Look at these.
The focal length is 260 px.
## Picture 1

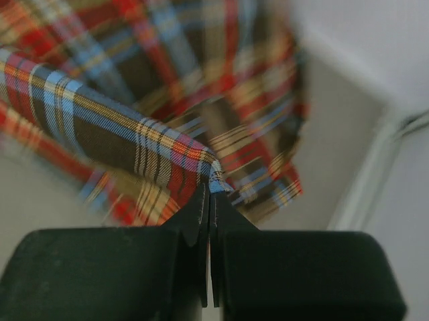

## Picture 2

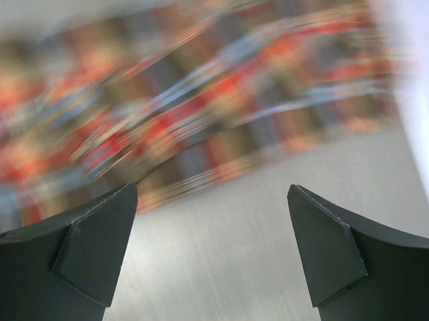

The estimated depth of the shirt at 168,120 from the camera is 343 millimetres.
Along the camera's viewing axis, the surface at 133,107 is 338 millimetres out.
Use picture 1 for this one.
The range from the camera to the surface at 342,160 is 445 millimetres.
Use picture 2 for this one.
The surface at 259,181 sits 378 millimetres from the camera.
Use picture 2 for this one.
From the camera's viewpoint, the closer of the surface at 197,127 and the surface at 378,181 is the surface at 197,127.
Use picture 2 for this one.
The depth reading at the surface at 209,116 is 349 millimetres.
